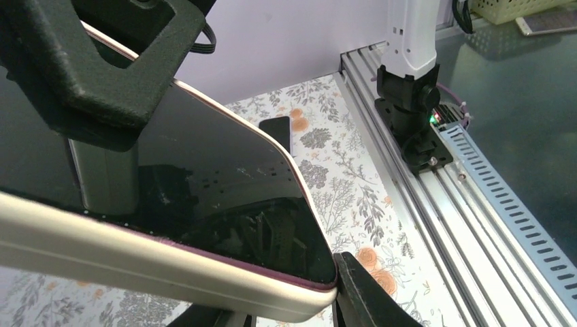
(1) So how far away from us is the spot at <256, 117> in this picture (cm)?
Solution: 68.4 cm.
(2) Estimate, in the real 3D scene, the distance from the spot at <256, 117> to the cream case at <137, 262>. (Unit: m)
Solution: 0.652 m.
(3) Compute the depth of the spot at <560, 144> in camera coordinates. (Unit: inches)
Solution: 18.3 in.
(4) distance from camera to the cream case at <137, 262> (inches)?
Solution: 1.8 in.
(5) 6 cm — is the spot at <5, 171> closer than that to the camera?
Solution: Yep.
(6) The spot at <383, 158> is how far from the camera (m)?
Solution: 0.532 m.
